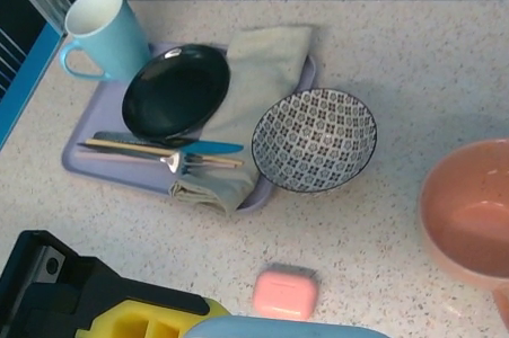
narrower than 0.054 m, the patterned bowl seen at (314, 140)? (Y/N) N.
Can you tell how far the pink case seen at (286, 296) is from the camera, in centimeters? 41.4 cm.
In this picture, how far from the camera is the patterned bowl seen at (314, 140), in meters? 0.472 m.
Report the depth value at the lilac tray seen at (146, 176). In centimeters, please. 54.6 cm.
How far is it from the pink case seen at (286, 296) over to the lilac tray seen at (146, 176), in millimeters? 239 mm.
